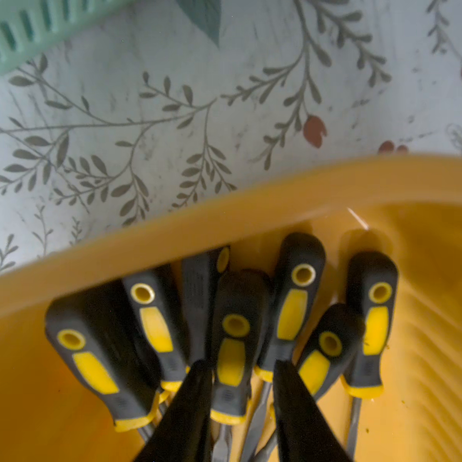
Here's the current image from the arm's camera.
- what's the forward distance to the black-and-yellow handle seen at (301, 262) from the fingertips along the approach axis
(in cm)
- Close to 1.3 cm.
- To line the tool tip up with the black-and-yellow handle seen at (301, 262), do you move up or down in the image?
- Up, in its own frame.
- What lateral correction lines the TCP up with the black-and-yellow handle seen at (301, 262) (cm)?
- Roughly 1.9 cm to the right.
